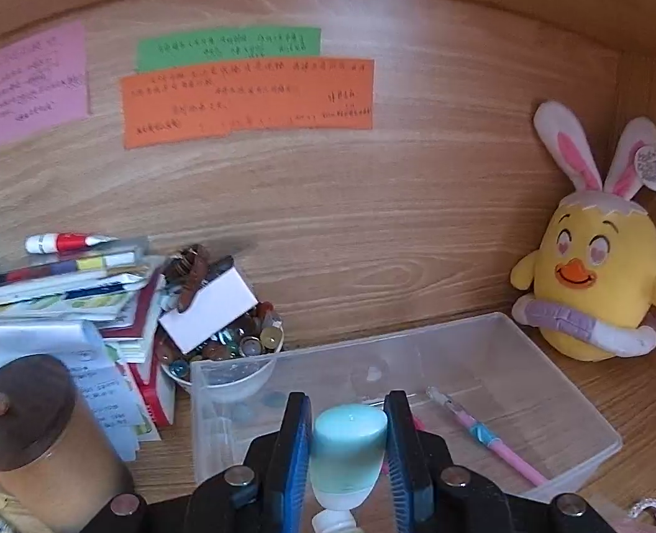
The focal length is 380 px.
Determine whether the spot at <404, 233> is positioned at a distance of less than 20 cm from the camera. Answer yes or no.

No.

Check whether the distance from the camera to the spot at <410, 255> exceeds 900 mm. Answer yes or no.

No.

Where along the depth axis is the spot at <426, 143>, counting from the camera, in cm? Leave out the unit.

33.6

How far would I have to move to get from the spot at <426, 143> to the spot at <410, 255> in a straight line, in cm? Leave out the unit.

11.6

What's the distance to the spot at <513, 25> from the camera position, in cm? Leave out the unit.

29.1

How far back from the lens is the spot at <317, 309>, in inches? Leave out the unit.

15.2

